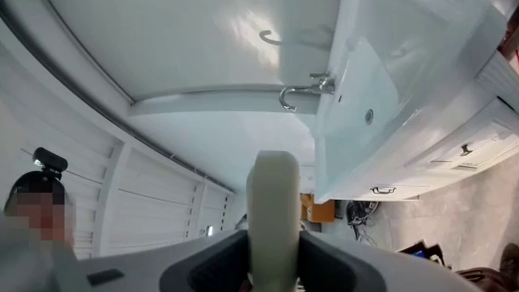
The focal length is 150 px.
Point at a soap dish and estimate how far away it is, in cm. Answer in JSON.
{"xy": [274, 204], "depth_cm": 9.4}
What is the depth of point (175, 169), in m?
2.117
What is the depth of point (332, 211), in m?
2.313
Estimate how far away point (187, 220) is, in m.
2.678
